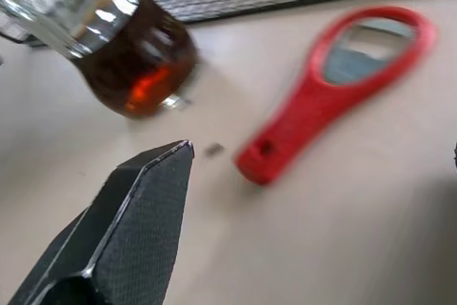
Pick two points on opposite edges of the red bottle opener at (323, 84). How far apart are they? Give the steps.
Actual span ≈ 8.3 cm
Endpoints: (238, 154), (414, 12)
Apparent span = √((414 - 238)² + (154 - 12)²) = 226 px
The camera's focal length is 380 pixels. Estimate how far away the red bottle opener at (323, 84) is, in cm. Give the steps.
Depth = focal length × actual span / apparent span = 380 × 8.3 / 226 = 14.0 cm
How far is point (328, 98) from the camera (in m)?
0.131
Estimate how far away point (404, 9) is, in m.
0.141
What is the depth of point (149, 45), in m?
0.172
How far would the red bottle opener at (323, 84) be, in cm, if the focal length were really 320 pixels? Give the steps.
Depth = focal length × actual span / apparent span = 320 × 8.3 / 226 = 11.8 cm
